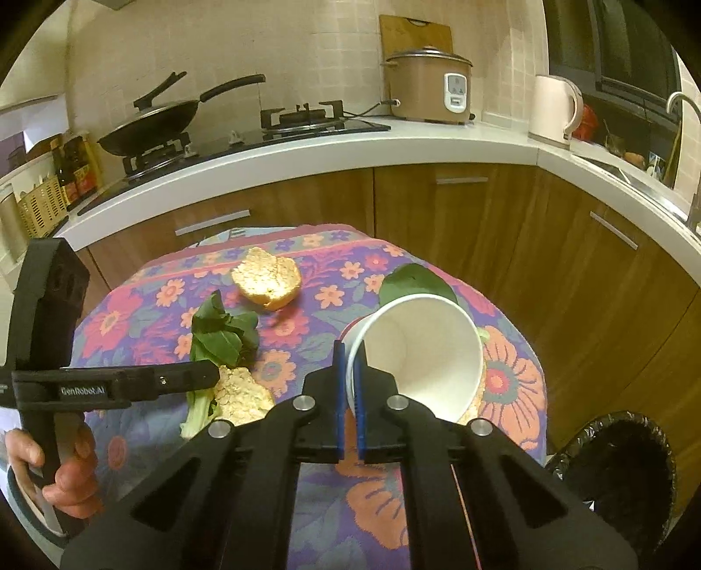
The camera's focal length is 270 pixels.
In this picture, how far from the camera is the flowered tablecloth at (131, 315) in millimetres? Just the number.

272

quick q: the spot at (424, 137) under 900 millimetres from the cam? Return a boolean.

True

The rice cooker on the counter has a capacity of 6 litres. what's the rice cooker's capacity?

6 litres

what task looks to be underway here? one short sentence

A gripper is handling a white cup over a table with food items on it.

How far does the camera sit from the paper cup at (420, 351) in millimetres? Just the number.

151

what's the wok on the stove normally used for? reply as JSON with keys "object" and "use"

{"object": "wok", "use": "frying and stir-frying food"}

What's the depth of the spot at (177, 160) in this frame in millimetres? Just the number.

461

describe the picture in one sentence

A fisheye view of a kitchen with black grippers over a table with a floral cloth, a white cup held at the front, and a counter with a stove, rice cooker and kettle behind.

